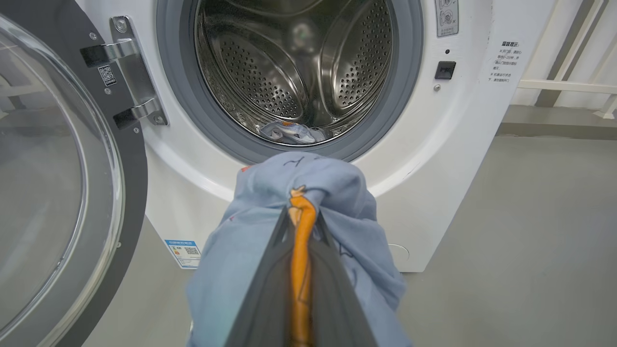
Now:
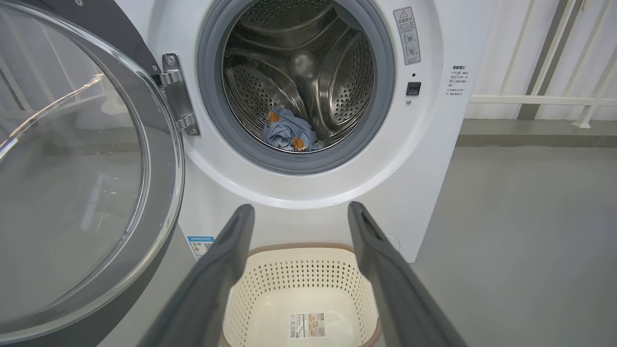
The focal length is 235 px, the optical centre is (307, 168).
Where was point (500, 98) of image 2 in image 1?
[520, 82]
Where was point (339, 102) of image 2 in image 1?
[344, 82]
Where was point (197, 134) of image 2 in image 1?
[165, 123]
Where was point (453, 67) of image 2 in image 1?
[502, 44]
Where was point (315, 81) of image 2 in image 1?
[317, 56]
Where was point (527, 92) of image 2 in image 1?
[549, 77]
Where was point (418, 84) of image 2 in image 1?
[452, 64]
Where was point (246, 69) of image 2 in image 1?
[235, 40]
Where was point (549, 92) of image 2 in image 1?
[573, 77]
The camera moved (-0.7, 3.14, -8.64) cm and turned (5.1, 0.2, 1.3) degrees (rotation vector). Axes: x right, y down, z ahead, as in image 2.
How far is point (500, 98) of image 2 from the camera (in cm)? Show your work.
Match in image 1: (520, 82)
Lens distortion: too large to triangulate
Depth: about 118.4 cm
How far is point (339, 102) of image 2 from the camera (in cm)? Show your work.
Match in image 1: (344, 82)
Lens distortion: small
Corrected for the turn = (344, 82) rotated by (-5.1, -0.2, -1.3) degrees = (340, 104)
Shift in y = 104 - 102 = 2 px, too small to triangulate
Depth: about 69.3 cm
